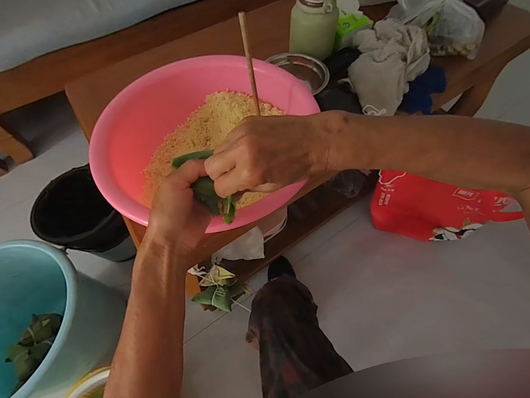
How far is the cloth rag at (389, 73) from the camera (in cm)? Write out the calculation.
Edge pixels: (390, 18), (390, 116)
True size: about 20.9 cm
Size in pixels = 116 - 18 = 98 px
Focal length: about 260 px
Distance = focal length * true size / size in pixels = 260 * 20.9 / 98 = 55.4 cm
